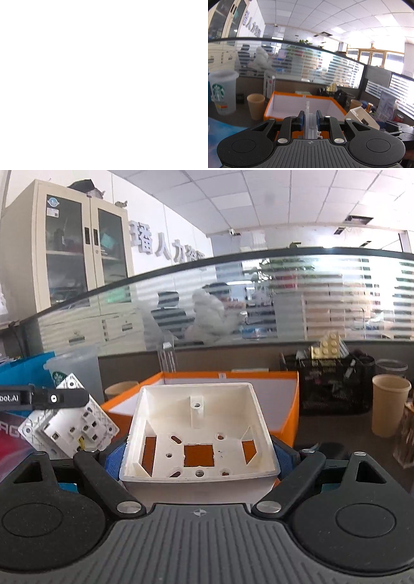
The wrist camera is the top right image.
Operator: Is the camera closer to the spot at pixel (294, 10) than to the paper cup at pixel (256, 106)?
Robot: No
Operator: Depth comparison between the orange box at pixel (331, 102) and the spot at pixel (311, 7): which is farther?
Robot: I think the spot at pixel (311, 7).
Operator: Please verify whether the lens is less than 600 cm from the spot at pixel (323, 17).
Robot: Yes
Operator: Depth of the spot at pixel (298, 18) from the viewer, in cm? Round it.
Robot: 304 cm, roughly.
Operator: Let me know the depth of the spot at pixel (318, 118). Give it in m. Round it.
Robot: Somewhere near 0.10 m.
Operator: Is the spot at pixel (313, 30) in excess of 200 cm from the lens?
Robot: Yes
